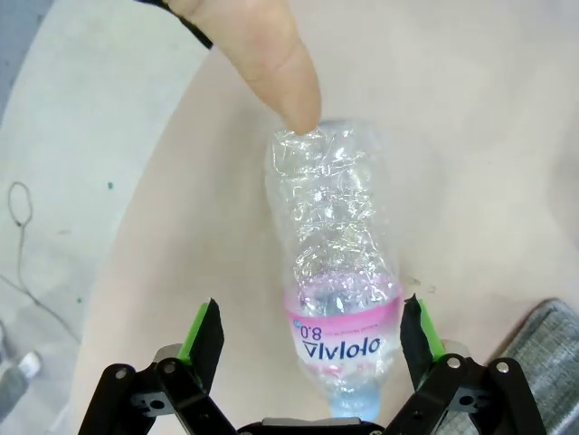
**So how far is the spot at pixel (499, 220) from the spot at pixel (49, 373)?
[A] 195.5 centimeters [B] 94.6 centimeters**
[A] 195.5 centimeters

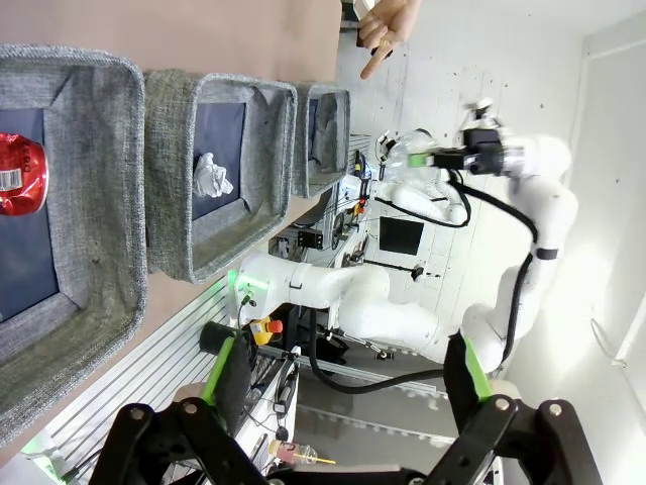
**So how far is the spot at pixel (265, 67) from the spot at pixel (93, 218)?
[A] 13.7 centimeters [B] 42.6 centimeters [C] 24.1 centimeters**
[B] 42.6 centimeters

